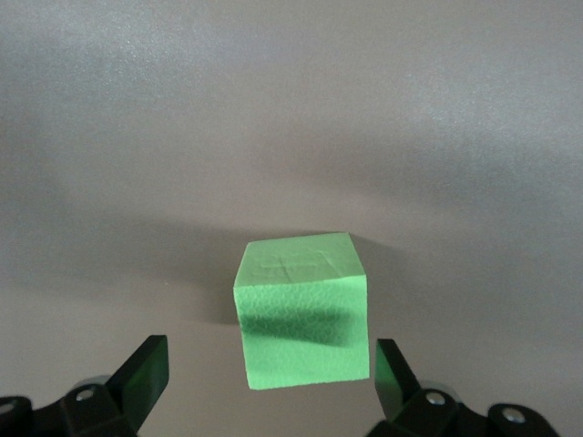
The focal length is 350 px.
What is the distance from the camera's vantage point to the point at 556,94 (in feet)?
0.614

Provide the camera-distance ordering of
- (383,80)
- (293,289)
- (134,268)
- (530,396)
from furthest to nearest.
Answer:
1. (530,396)
2. (134,268)
3. (383,80)
4. (293,289)

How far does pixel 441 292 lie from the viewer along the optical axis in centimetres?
22.4

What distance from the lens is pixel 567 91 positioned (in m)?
0.187

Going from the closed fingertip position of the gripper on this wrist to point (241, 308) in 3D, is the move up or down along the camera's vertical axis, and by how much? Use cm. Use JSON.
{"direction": "up", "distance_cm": 2.3}

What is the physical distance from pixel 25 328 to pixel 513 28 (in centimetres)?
33.9

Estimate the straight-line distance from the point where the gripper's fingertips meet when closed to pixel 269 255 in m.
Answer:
0.051

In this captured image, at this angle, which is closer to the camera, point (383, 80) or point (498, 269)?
point (383, 80)

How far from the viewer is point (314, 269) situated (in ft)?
0.553

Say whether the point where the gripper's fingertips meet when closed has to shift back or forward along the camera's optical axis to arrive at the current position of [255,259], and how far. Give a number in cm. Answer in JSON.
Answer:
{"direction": "forward", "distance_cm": 2.3}

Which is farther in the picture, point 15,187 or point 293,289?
point 15,187

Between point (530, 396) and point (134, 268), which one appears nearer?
point (134, 268)

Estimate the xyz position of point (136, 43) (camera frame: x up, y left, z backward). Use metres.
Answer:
(0.092, 0.081, -0.179)

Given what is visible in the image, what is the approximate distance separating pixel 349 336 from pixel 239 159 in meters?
0.110

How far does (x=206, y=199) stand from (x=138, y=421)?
0.117 metres

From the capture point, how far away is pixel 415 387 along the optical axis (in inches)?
4.52

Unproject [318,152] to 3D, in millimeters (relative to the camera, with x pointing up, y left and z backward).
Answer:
(39, -13, -196)

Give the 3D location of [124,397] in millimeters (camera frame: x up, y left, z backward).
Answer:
(-57, 55, -113)

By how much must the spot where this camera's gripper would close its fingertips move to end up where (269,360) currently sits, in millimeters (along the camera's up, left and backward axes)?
(-4, 2, -5)

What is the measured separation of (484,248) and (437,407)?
0.141 metres

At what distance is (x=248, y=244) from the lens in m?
0.210

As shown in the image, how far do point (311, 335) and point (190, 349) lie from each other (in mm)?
112

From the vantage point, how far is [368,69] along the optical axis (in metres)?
0.183

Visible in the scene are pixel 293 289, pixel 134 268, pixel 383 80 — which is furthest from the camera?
pixel 134 268

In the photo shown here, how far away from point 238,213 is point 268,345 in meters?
0.078

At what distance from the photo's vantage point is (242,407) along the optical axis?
0.831 feet

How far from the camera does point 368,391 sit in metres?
0.249
